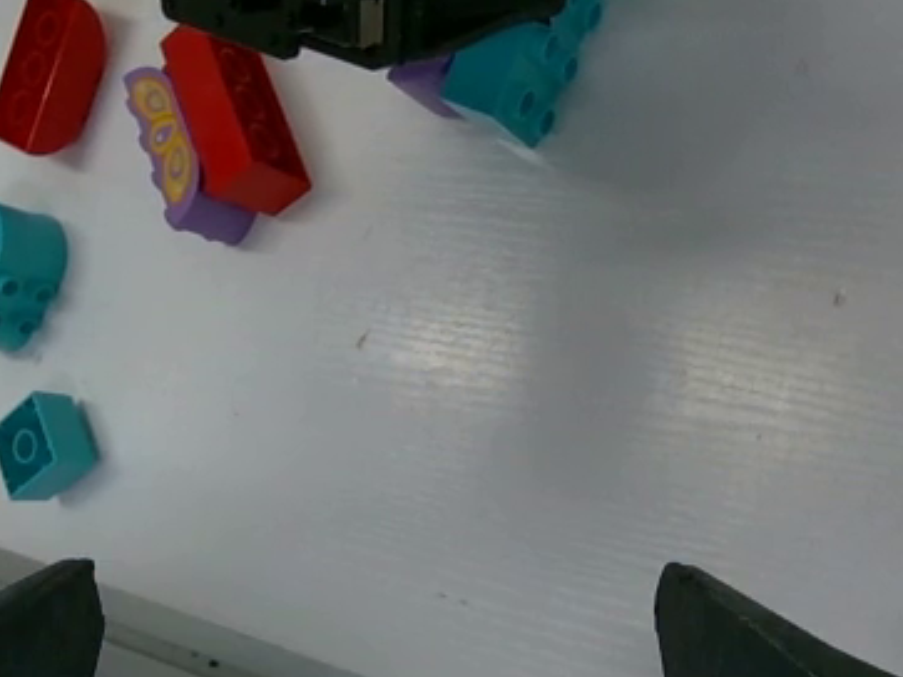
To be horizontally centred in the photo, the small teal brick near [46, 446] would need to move right.
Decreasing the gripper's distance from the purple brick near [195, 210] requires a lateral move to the left.
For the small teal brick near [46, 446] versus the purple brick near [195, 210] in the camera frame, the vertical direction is down.
